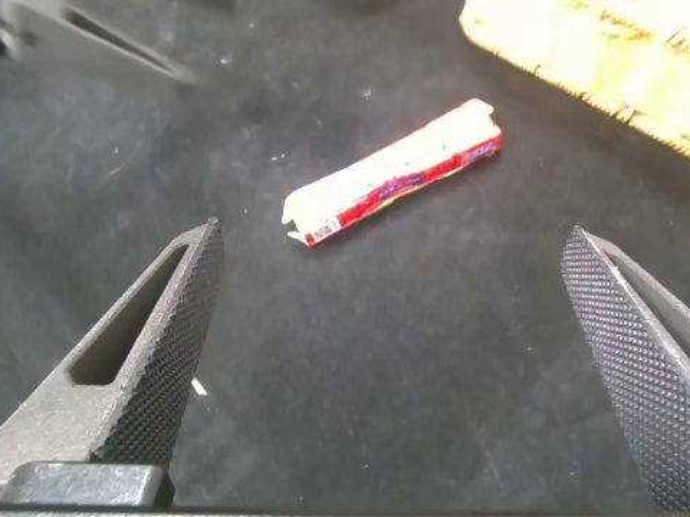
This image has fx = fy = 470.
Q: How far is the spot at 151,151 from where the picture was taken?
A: 33.5cm
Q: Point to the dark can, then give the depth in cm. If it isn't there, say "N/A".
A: N/A
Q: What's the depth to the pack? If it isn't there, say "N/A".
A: 26.6cm
